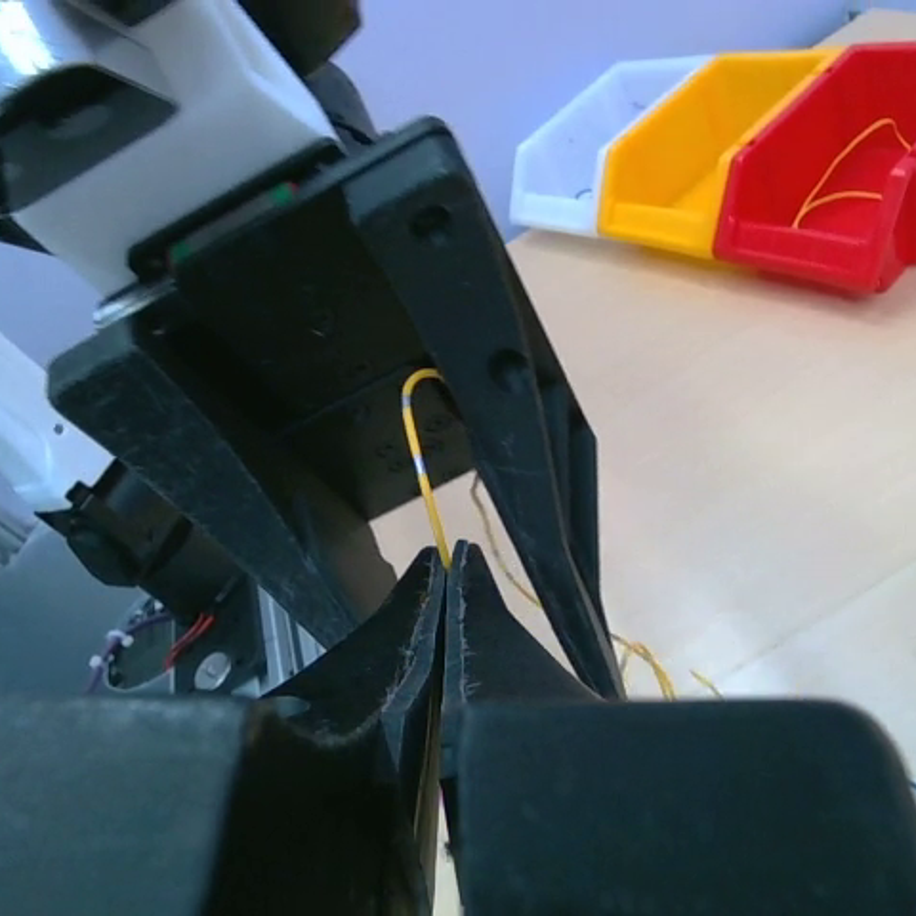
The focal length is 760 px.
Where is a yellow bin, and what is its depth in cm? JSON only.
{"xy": [668, 163], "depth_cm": 62.5}
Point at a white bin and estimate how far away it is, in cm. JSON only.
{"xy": [562, 157], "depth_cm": 70.3}
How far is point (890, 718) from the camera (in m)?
0.309
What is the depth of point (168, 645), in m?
0.554
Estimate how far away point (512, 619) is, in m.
0.102
